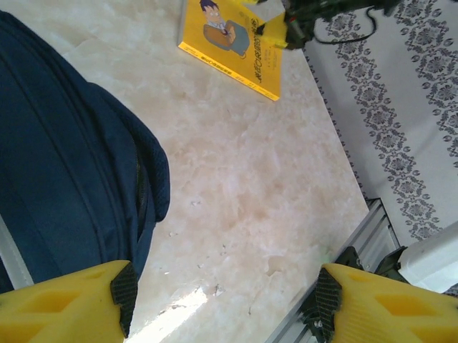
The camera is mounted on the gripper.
<question>If the camera had to face away from the bag at pixel (84, 182), which way would it rotate, right or left?
(a) right
(b) left</question>
<answer>(a)</answer>
<question>If the image centre were the origin and the x-axis pointed right, would the bag at pixel (84, 182)'s x value be negative or positive?
(a) negative
(b) positive</question>
<answer>(a)</answer>
<question>To measure how far the grey strip at pixel (11, 259) is from the gripper, holding the tape's zero end at the gripper, which way would the tape run as seen from the camera, right or left?
(a) left
(b) right</question>
<answer>(a)</answer>
